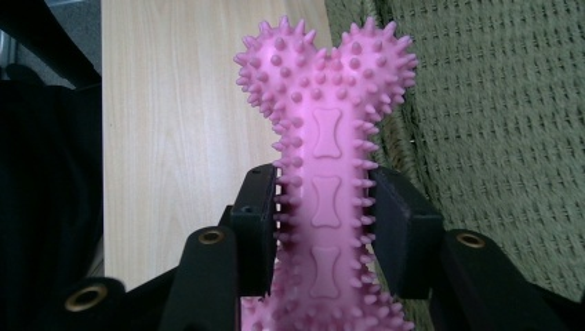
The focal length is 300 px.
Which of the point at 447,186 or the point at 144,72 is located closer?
the point at 447,186

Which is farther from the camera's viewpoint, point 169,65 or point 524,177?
point 169,65

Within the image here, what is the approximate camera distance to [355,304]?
7.3 centimetres

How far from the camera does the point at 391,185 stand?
3.12 inches

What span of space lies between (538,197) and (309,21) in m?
0.262

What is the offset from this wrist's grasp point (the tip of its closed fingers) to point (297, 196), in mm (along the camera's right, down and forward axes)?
(-7, 1, -36)

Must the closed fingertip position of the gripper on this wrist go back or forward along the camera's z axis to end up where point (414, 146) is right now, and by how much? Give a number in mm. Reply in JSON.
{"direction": "forward", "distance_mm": 155}

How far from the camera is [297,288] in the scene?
73 millimetres

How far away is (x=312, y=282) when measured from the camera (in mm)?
73

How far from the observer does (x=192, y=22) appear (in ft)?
1.045

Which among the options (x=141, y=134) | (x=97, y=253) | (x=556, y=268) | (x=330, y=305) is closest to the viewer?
(x=330, y=305)

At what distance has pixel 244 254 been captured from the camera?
7.0 centimetres

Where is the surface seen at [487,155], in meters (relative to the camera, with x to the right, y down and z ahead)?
(0.170, -0.009, 0.258)

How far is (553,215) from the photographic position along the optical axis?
0.244m

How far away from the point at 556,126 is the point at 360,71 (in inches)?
11.04

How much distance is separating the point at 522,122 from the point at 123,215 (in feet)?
1.218

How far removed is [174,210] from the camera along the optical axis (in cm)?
27.7

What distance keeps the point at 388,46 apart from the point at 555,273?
10.58 inches

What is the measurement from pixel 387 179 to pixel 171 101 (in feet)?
0.895

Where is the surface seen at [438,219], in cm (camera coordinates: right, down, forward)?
(3.2, 1.2, 6.6)

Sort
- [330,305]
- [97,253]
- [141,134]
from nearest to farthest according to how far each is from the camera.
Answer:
1. [330,305]
2. [141,134]
3. [97,253]

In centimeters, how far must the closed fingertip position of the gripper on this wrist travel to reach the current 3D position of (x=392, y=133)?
18.0

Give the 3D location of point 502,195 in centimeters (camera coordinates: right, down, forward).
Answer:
(17.7, 2.5, 25.0)

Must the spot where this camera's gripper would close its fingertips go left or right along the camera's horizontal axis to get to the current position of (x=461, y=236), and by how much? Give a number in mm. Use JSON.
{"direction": "right", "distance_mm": 29}

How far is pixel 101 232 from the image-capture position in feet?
1.131

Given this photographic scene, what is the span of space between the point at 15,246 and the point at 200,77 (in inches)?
10.14

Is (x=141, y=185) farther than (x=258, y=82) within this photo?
Yes
